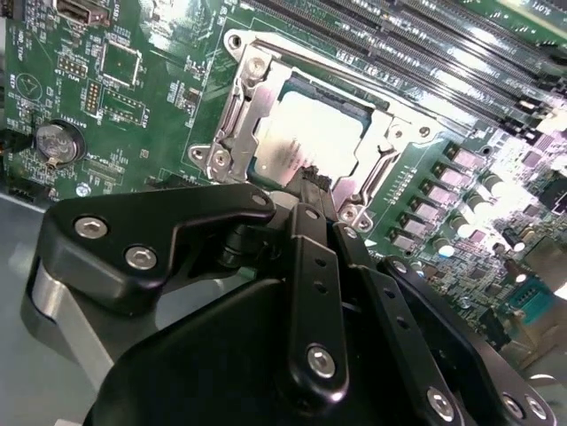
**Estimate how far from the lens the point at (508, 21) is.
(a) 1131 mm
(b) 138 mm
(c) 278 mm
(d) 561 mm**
(b)

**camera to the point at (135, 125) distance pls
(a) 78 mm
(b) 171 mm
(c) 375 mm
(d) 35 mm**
(b)

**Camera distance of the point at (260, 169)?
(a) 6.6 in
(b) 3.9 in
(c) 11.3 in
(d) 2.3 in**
(a)

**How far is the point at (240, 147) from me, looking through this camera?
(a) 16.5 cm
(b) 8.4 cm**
(a)

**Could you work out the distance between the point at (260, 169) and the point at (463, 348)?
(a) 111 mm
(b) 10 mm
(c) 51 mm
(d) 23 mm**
(a)

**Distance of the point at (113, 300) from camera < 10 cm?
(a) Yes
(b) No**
(a)

